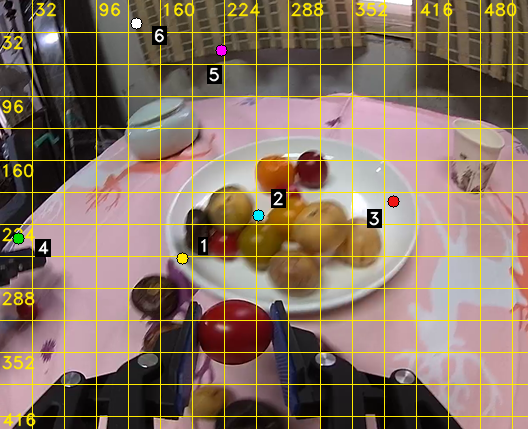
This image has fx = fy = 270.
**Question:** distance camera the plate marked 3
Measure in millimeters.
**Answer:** 260 mm.

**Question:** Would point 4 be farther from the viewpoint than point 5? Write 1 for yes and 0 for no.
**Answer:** 0

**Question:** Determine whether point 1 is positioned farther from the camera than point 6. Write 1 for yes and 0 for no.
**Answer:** 0

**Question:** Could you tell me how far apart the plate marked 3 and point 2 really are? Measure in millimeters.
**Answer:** 147 mm.

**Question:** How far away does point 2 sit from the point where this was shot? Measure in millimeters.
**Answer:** 290 mm.

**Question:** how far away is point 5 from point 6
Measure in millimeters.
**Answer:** 423 mm.

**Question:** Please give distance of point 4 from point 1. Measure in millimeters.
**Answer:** 382 mm.

